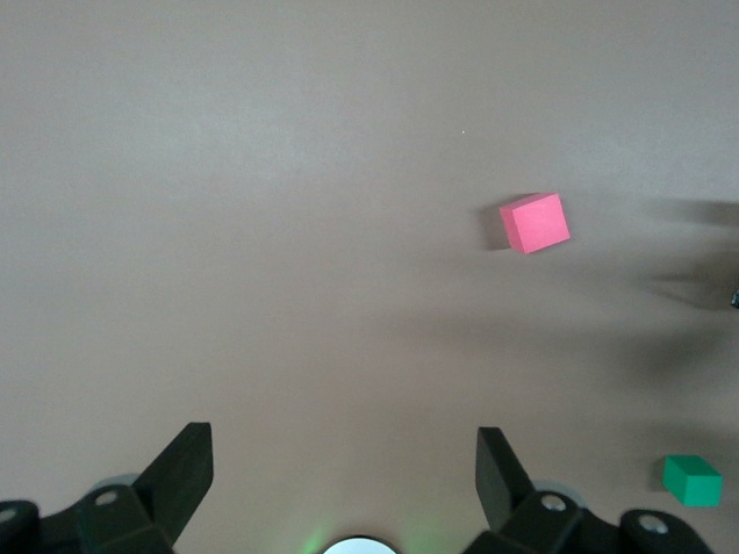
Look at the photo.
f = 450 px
Tell me which of the surface at column 260, row 432 and the surface at column 196, row 21 is more distant from the lens.
Answer:
the surface at column 260, row 432
For the surface at column 163, row 437 and the surface at column 100, row 83, whose distance to the camera is larger?
Answer:
the surface at column 163, row 437
Measure how far the surface at column 196, row 21 and the surface at column 100, row 83 are from each other. Roughly is fine.
Answer:
15 cm
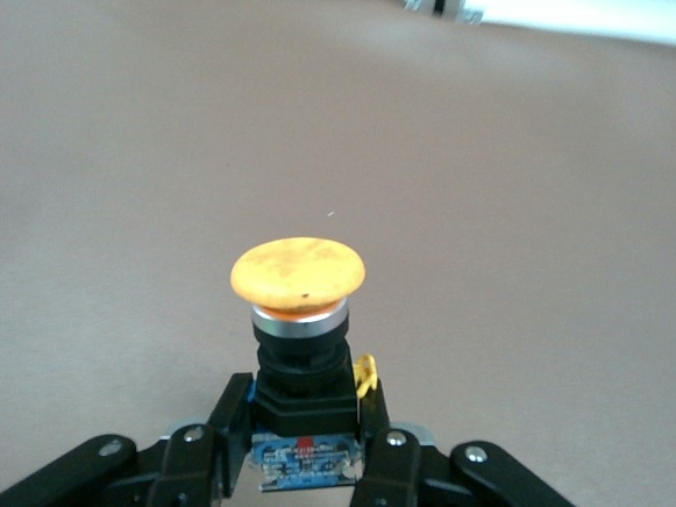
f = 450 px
Tell me which of the surface at column 164, row 368 and the surface at column 0, row 141 is more distant from the lens.
Answer:
the surface at column 0, row 141
For the surface at column 140, row 115 and the surface at column 438, row 325, whose distance to the camera is larger?
Answer:
the surface at column 140, row 115
Measure how far the surface at column 0, row 141 and the surface at column 149, row 409 are from each other. Roughly is fine.
Answer:
28 cm
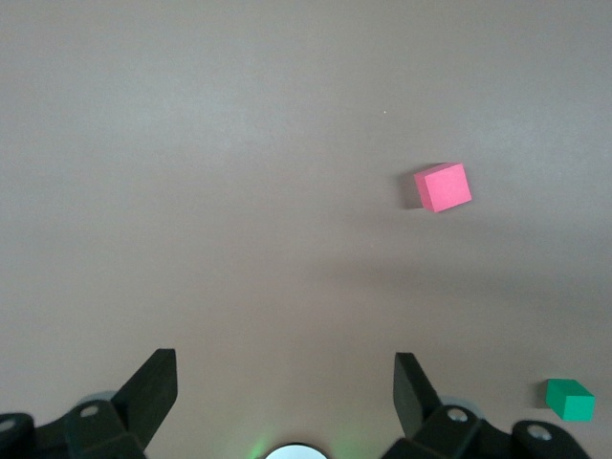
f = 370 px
Measure how far the surface at column 337, row 254 and the surface at column 153, row 167 are from each other. Roughly is fine.
Answer:
34 cm
